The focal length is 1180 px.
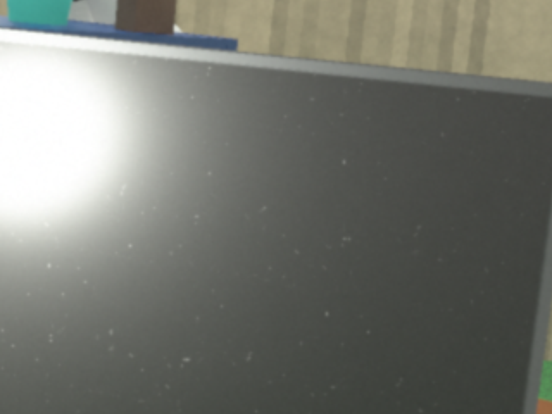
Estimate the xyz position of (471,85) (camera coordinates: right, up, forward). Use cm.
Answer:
(12.2, 7.6, 75.6)

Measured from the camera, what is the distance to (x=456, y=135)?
76.2cm

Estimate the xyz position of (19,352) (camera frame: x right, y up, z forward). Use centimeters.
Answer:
(-19.0, -10.8, 86.5)

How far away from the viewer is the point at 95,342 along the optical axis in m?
0.85

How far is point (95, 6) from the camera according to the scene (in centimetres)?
139.5

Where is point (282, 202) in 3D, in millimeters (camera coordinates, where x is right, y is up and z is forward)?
(4, 3, 797)

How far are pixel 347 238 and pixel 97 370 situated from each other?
0.21 m

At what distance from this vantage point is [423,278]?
0.78 metres

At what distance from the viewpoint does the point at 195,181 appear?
2.661 ft

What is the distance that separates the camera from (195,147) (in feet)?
2.65

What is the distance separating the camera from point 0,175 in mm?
849

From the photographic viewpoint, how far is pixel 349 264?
31.16 inches

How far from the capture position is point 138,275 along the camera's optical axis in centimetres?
83.2
